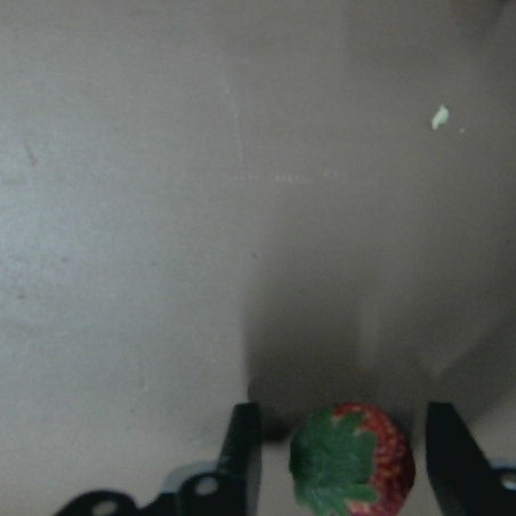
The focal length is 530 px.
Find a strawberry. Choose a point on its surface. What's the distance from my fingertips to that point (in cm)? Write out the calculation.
Where the fingertips would meet: pixel (343, 434), depth ≈ 16.0 cm
Strawberry: pixel (351, 465), depth ≈ 13.2 cm
Ahead = object depth − fingertip depth = 13.2 − 16.0 = -2.8 cm
Right of the fingertips ≈ 0.0 cm
Down from the fingertips ≈ -0.3 cm
Distance = √(ahead² + right² + down²) = √((-2.8)² + 0.0² + (-0.3)²) = 2.8 cm
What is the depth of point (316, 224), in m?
0.141
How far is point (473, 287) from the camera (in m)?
0.149
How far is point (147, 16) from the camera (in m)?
0.124
